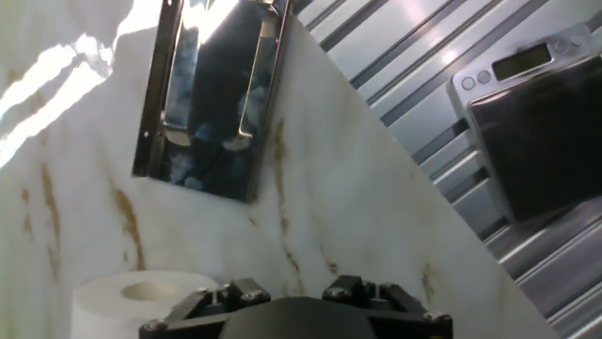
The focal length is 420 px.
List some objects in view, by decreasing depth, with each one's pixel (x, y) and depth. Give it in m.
shiny metal bracket: [213, 72], 0.353 m
silver digital scale: [532, 113], 0.321 m
white paper roll: [114, 307], 0.283 m

